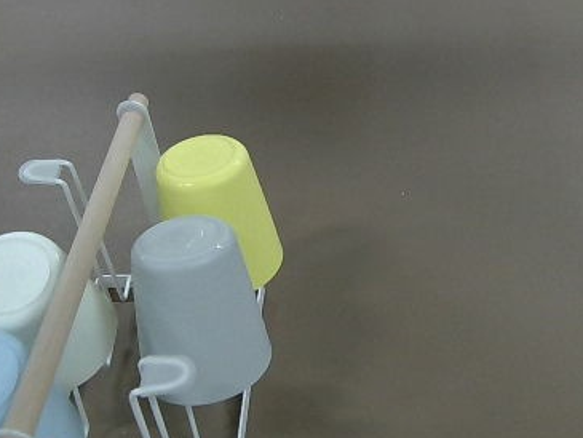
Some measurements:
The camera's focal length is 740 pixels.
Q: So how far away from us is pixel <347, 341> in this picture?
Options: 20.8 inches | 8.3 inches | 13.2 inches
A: 20.8 inches
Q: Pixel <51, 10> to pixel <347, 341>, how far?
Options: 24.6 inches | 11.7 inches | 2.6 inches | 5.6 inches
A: 24.6 inches
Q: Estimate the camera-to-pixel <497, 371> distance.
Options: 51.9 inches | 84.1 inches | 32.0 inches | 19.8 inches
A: 19.8 inches
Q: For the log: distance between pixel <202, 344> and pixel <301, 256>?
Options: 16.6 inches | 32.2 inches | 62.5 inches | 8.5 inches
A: 8.5 inches
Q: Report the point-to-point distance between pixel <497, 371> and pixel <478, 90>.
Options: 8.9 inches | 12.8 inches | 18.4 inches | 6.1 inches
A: 12.8 inches
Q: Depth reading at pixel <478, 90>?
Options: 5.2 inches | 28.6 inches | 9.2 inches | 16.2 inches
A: 28.6 inches
